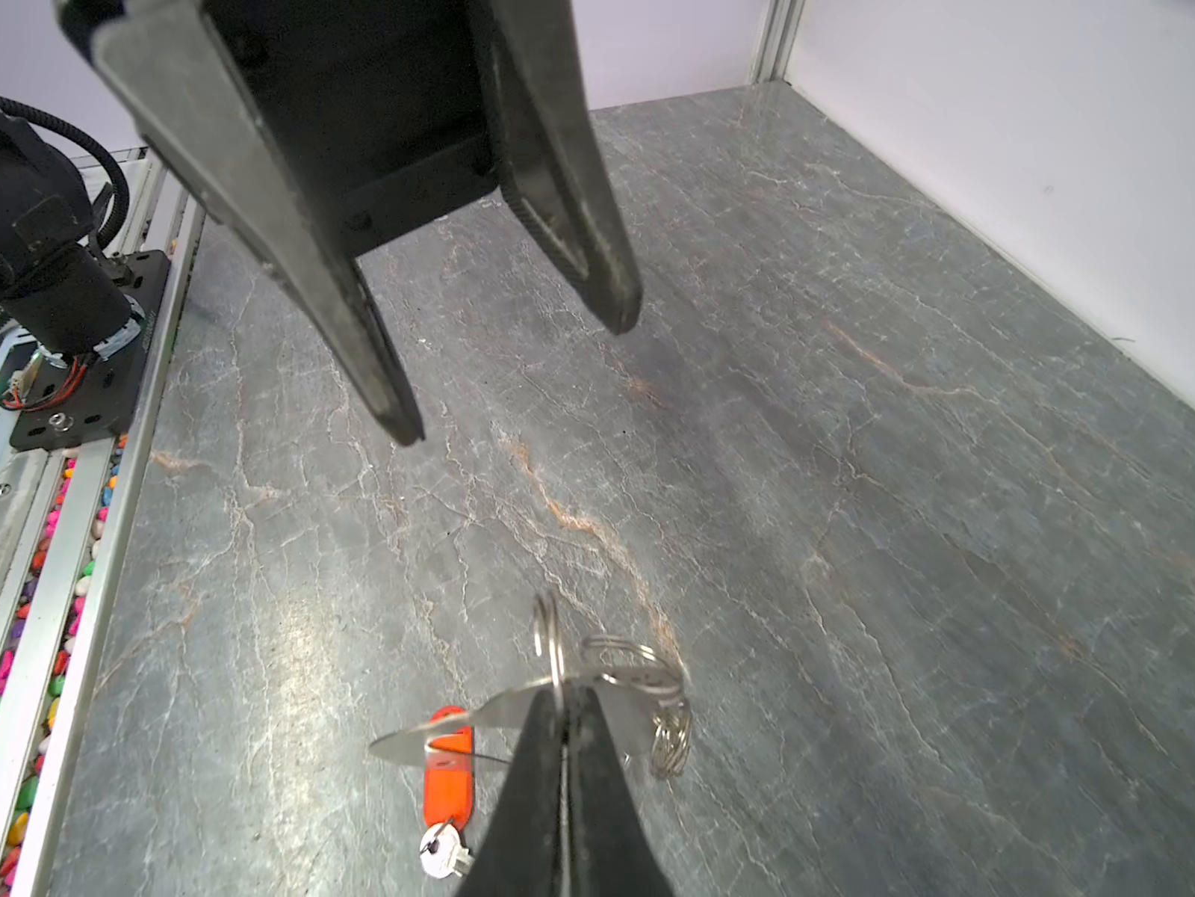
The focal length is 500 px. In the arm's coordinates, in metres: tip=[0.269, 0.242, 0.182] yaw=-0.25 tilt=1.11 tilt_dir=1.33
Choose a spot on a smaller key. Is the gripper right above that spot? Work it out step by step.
Smaller key: pixel (445, 857)
Where the gripper would land: (561, 787)
Offset right in the image ≈ -0.051 m
Offset up in the image ≈ -0.024 m
Image right, in the arm's axes = (cos(yaw), sin(yaw)) = (cos(-0.25), sin(-0.25)) = (0.969, -0.247)
Image up, in the arm's axes = (-sin(yaw), cos(yaw)) = (0.247, 0.969)
Move = offset right × image right + offset up × image up = -0.051 × (0.969, -0.247) + (-0.024) × (0.247, 0.969) = (-0.055, -0.011) m
New position = tip + move = (0.269, 0.242) + (-0.055, -0.011) = (0.214, 0.231) m
Distance to move = √((-0.055)² + (-0.011)²) = 0.056 m
Lined up (within 0.02 m)? 0.056 ≥ 0.02, so no
